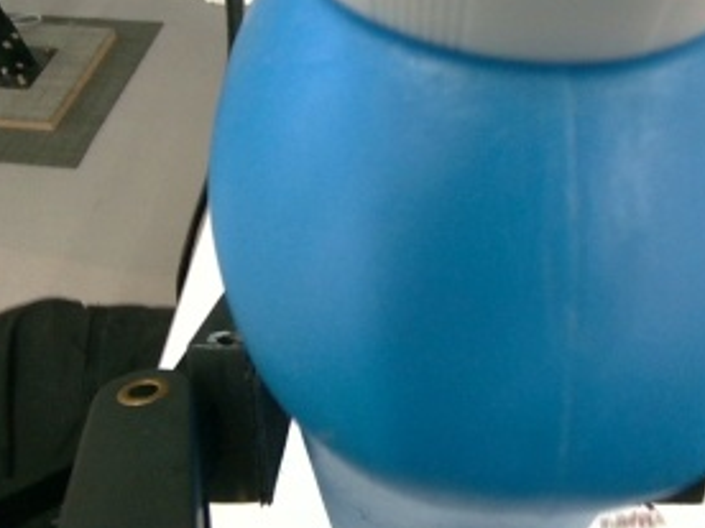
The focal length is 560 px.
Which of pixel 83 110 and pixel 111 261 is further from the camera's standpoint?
pixel 83 110

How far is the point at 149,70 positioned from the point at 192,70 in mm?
122

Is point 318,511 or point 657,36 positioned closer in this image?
point 657,36

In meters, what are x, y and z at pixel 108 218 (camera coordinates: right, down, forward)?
(-0.536, -0.102, 1.252)

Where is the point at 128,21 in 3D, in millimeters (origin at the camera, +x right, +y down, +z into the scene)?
(-669, -730, 1693)

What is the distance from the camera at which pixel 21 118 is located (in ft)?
4.642

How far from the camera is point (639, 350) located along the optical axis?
5.0 centimetres

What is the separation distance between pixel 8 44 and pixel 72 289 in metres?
0.756

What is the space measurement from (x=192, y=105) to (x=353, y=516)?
1507mm

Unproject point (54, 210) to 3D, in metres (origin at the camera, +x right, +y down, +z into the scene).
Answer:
(-0.663, -0.120, 1.272)

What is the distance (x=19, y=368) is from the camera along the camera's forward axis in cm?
38.4

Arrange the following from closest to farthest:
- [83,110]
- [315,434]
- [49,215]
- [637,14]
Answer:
[637,14] → [315,434] → [49,215] → [83,110]

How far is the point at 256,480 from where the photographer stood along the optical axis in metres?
0.081

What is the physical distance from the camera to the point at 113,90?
4.942 feet

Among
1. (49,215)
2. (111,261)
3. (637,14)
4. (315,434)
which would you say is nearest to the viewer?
(637,14)

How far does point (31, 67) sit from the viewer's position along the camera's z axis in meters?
1.515

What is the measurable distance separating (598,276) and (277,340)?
0.032 metres

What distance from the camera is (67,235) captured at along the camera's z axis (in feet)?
4.032

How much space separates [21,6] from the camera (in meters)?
1.761

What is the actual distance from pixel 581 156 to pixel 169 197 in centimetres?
131.3

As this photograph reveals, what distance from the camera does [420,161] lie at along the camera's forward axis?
0.153 feet

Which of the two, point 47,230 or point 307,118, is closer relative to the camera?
point 307,118
